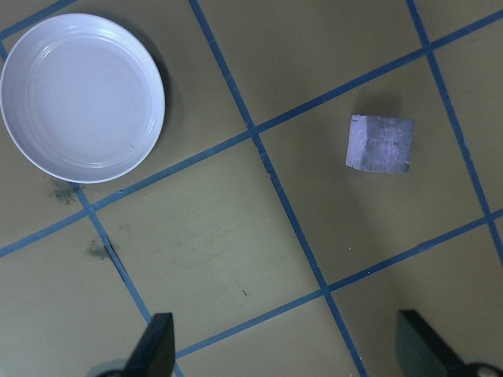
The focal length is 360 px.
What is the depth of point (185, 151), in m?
0.471
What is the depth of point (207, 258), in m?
0.494
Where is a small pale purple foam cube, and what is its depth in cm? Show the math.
Location: (380, 144)
Edge pixels: (349, 140), (410, 147)
Span in pixels = √((410 − 349)² + (147 − 140)²) = 61 px
Actual span ≈ 7.4 cm
Distance = focal length × actual span / span in pixels = 360 × 7.4 / 61 = 43.7 cm
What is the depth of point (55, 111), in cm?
45.6
